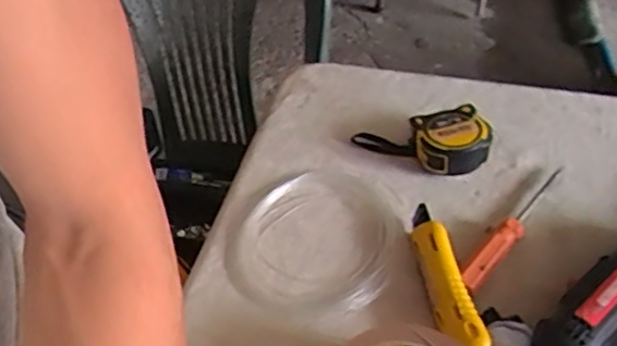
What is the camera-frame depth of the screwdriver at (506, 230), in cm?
56.3
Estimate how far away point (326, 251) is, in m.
0.57
